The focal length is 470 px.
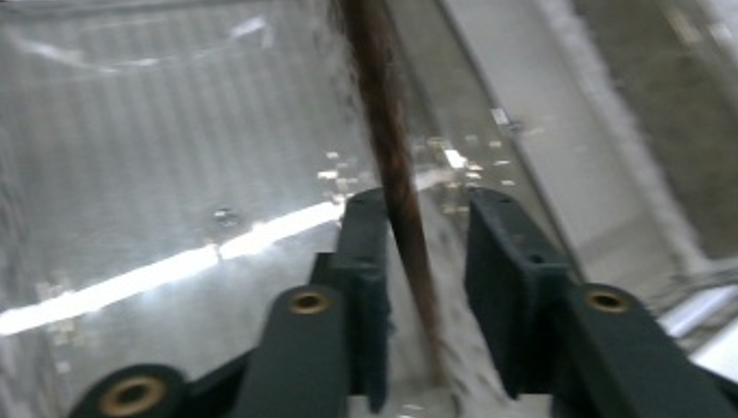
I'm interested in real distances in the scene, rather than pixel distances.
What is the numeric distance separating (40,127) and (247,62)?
0.10 metres

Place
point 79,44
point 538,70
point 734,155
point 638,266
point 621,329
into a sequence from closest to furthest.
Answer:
point 621,329 < point 79,44 < point 734,155 < point 638,266 < point 538,70

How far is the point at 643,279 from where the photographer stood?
0.28m

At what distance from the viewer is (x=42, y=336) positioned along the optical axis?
17.8 cm

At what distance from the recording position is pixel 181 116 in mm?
226

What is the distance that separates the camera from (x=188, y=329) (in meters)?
0.20

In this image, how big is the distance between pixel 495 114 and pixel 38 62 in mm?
202

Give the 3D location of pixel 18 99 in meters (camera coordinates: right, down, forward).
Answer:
(-0.150, -0.047, 0.206)

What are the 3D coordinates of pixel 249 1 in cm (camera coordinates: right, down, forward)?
(-6.5, -11.3, 25.6)

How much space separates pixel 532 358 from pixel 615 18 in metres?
0.29

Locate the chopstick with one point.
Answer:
(392, 140)

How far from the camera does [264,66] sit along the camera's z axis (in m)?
0.25

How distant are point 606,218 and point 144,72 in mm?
272

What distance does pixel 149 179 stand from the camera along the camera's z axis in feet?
0.70

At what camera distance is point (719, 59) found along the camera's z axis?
261 millimetres

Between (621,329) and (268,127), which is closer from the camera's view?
(621,329)

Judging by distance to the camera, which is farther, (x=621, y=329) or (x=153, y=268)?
(x=153, y=268)

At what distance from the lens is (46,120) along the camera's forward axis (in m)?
0.21
